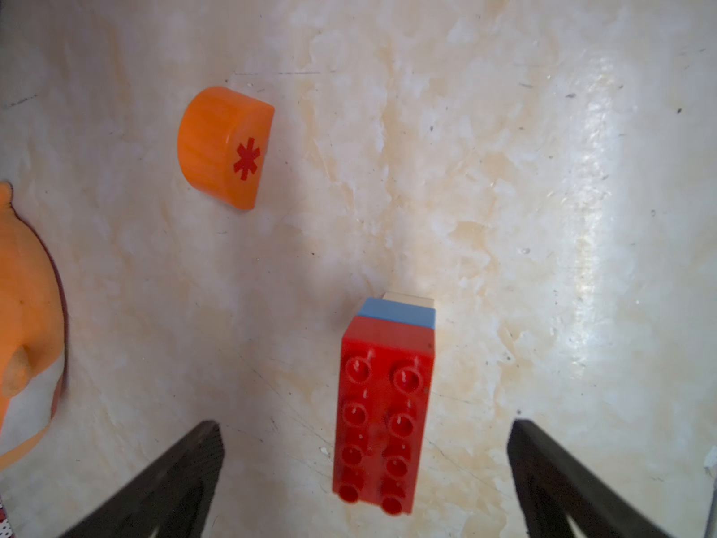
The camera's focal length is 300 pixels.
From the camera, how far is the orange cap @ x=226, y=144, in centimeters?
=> Somewhere near 16.3 centimeters.
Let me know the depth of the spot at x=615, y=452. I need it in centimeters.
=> It's roughly 18.0 centimeters from the lens.
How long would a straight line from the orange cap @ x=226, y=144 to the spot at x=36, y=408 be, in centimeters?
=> About 28.5 centimeters apart.
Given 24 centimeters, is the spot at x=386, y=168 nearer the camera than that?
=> yes
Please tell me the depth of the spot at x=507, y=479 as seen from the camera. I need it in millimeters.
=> Estimated at 203 millimeters.
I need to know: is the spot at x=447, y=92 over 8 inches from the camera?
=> no
